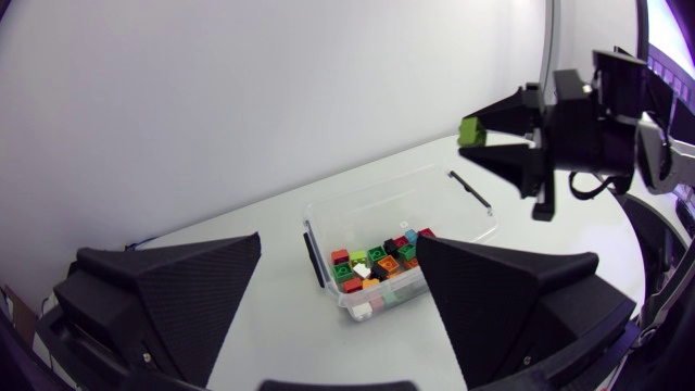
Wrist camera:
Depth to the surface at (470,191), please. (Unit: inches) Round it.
15 inches
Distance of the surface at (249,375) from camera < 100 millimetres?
No
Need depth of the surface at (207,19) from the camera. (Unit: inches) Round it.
15 inches
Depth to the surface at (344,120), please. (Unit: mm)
680 millimetres
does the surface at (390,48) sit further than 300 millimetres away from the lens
Yes
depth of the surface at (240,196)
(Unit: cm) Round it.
67 centimetres
